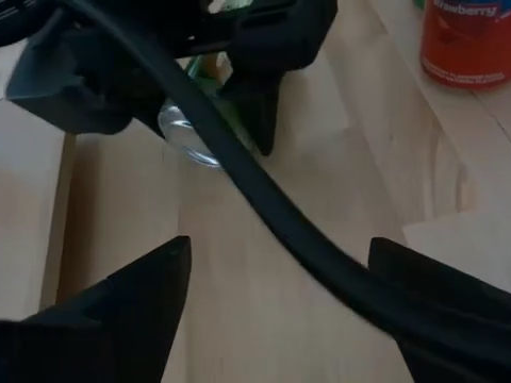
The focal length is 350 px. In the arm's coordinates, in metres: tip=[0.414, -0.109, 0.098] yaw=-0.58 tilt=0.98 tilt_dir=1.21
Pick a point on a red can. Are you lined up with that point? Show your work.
Red can: at (482, 33)
Where the gripper would land if it went straight down: (326, 324)
Gap right in the picture ≈ 0.106 m
Gap up in the picture ≈ 0.128 m
Picture right, in the arm's axes = (cos(yaw), sin(yaw)) = (cos(-0.58), sin(-0.58)) = (0.836, -0.548)
Picture up, in the arm's axes = (-sin(yaw), cos(yaw)) = (0.548, 0.836)
Move = gap right × picture right + gap up × picture up = 0.106 × (0.836, -0.548) + 0.128 × (0.548, 0.836) = (0.159, 0.049) m
New position = tip + move = (0.414, -0.109) + (0.159, 0.049) = (0.573, -0.060) m
Length of the move = √(0.159² + 0.049²) = 0.166 m
Lined up (within 0.02 m)? 0.166 ≥ 0.02, so no
